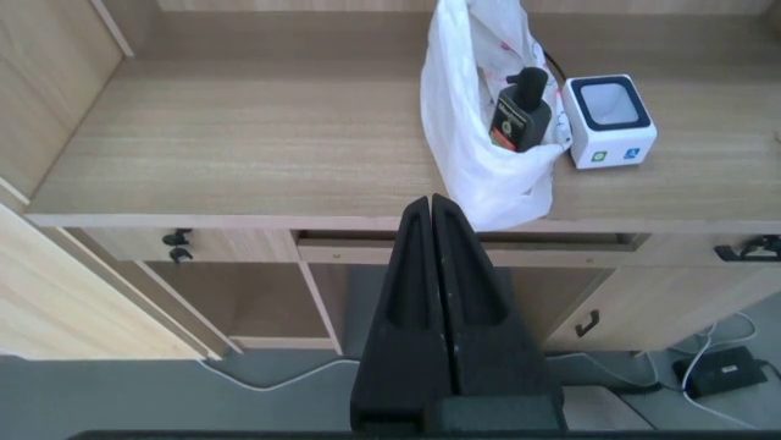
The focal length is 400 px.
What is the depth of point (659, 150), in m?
0.562
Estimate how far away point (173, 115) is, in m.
0.602
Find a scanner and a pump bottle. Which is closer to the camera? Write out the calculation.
Scanner: at (607, 119), depth ≈ 52.0 cm
Pump bottle: at (520, 110), depth ≈ 46.8 cm
Compare the depths: 46.8 < 52.0
Answer: pump bottle
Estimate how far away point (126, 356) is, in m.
1.002
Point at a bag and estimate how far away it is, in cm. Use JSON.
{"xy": [470, 159], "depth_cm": 41.3}
